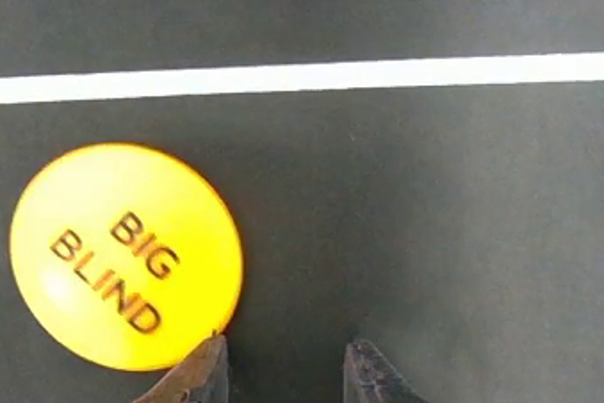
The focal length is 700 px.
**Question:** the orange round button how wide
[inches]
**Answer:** 1.9

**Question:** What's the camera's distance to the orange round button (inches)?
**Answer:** 5.7

